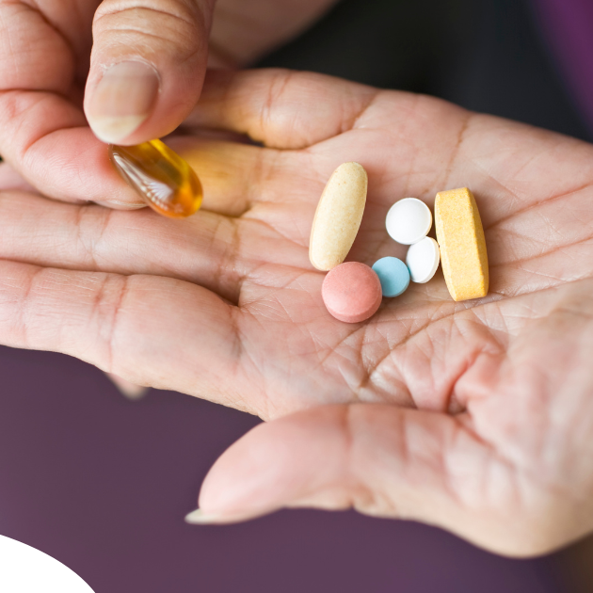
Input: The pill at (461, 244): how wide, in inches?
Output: About 0.3 inches
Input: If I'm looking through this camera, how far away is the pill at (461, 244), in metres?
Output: About 0.147 metres
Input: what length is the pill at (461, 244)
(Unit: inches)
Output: About 0.8 inches
